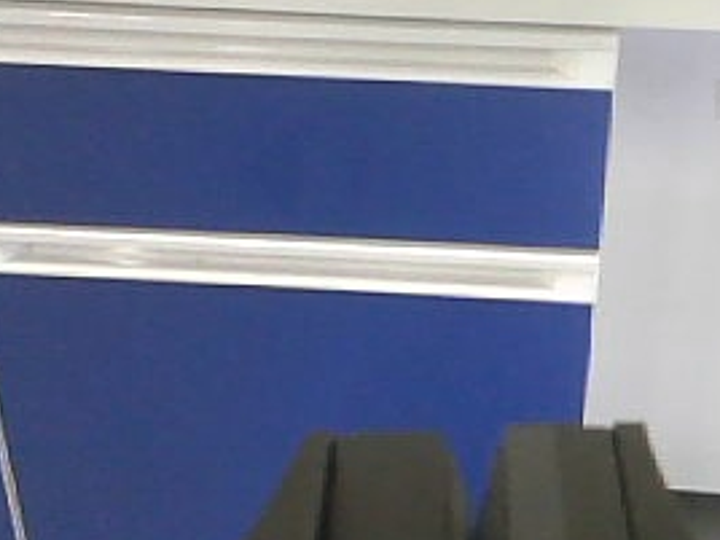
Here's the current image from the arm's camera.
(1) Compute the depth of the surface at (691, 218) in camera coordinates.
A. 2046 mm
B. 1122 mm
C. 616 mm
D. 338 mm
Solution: B
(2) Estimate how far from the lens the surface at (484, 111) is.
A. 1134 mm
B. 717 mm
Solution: B
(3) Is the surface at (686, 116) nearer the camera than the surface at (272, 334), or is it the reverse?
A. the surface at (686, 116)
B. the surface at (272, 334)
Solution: B
